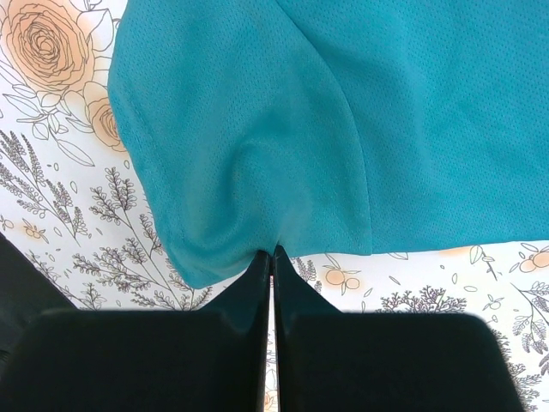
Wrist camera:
The spot at pixel (81, 66) is how far from the camera, in m? Just the number.
=> 0.149
Which is closer: the spot at pixel (208, 246), the spot at pixel (469, 15)?
=> spot at pixel (469, 15)
Does the spot at pixel (186, 215) sit beyond the 0.087 metres mark from the camera? Answer yes or no.
=> Yes.
Say the depth of the spot at pixel (462, 198). In m, please. Just the number.
=> 0.157
